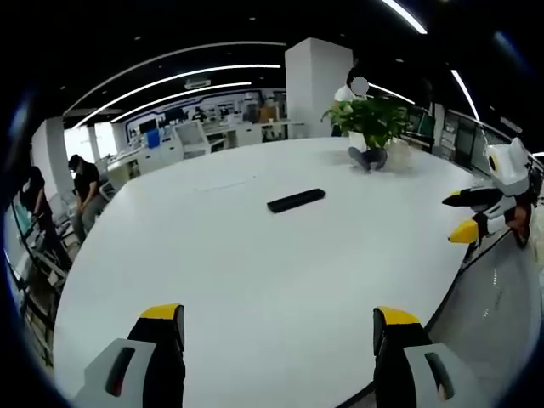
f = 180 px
What's the camera depth reading for pixel (x=141, y=162) in m? Tell me briefly.
The depth is 1.76 m.
What's the camera depth reading for pixel (x=141, y=133) in m? Tell me briefly.
The depth is 2.98 m.
What's the camera depth reading for pixel (x=281, y=289) in m? Tell me briefly.
The depth is 0.24 m.
What's the camera depth reading for pixel (x=216, y=270) in m? Tell me briefly.
The depth is 0.27 m.
What's the camera depth reading for pixel (x=327, y=123) in m? Tell me briefly.
The depth is 2.27 m.
What's the camera depth reading for pixel (x=157, y=140) in m? Tell me briefly.
The depth is 2.16 m.
From this vantage point, how far off is pixel (x=215, y=227) in m? Tell me briefly.
About 0.37 m from the camera.
Please give distance of pixel (x=327, y=123) from pixel (x=281, y=289). Use m. Tell me briefly.
Around 2.58 m.
